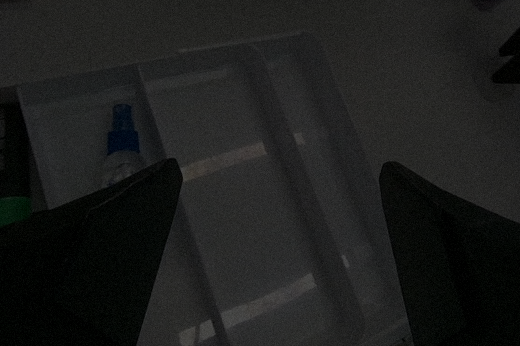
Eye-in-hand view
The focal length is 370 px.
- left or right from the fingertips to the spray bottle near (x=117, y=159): Left.
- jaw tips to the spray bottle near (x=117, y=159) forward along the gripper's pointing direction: 7 centimeters.
